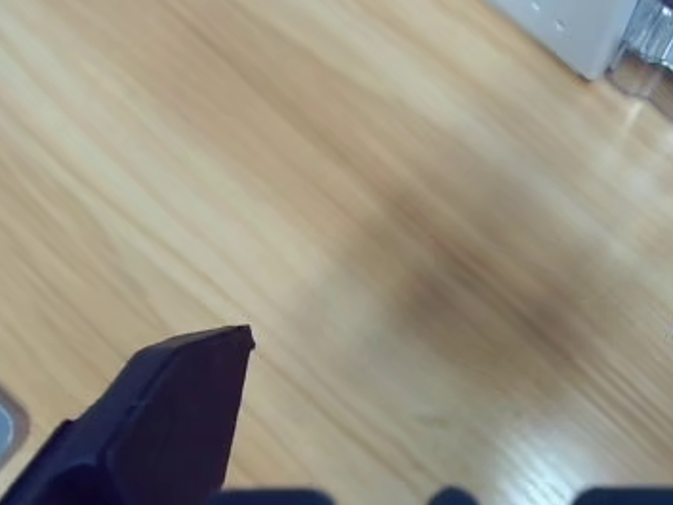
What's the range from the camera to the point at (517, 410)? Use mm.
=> 217
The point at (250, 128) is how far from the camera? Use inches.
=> 10.7
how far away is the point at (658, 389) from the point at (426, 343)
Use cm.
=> 9.8
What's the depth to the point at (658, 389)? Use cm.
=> 20.5
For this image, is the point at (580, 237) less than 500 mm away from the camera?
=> Yep
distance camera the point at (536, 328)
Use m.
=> 0.222
